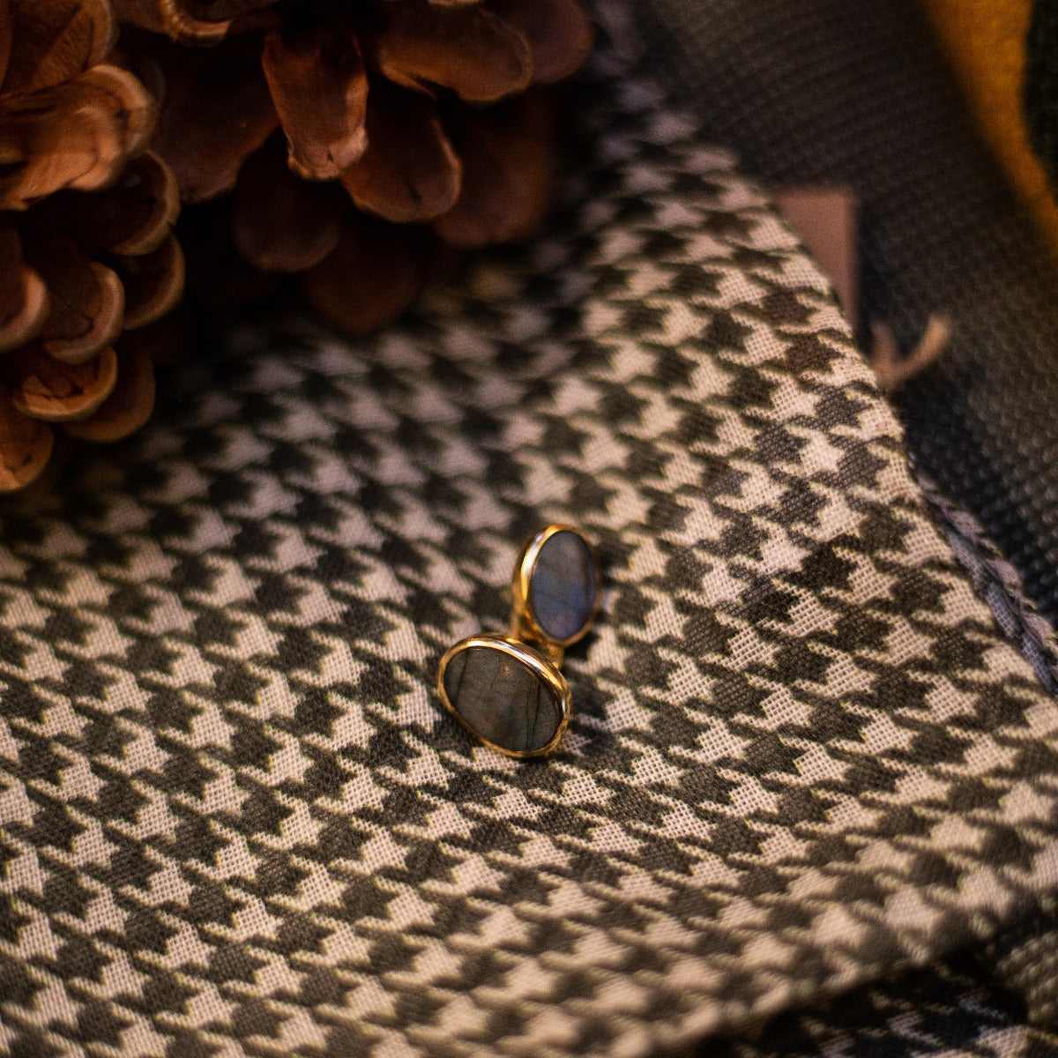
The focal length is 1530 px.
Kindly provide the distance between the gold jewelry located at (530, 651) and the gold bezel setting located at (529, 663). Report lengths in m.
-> 0.002 metres
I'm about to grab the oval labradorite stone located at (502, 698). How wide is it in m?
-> 0.009 metres
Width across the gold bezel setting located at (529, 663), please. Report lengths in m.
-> 0.011 metres
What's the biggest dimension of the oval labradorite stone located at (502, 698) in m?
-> 0.013 metres
